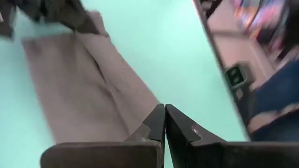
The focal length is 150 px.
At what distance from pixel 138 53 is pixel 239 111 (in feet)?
0.791

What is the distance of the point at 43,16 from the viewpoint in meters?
0.208

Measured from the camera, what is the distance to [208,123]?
0.941 ft

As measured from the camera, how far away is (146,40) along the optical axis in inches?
12.61

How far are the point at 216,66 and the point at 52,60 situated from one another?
1.083 feet

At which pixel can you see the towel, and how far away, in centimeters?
(89, 89), 24.6 centimeters

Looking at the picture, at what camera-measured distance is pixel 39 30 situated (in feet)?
0.850

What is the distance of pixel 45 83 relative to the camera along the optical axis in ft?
0.752

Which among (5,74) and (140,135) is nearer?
(140,135)

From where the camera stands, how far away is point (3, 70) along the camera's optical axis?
219 millimetres

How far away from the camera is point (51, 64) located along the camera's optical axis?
9.58 inches

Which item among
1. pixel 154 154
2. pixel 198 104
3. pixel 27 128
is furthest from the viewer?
pixel 198 104

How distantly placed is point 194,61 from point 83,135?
0.854 ft

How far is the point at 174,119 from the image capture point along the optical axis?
0.080m

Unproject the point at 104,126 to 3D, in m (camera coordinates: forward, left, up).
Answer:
(0.231, 0.071, -0.063)

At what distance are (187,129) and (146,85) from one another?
213mm

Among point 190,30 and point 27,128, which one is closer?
point 27,128

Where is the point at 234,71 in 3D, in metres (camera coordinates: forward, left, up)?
(0.335, -0.186, 0.031)
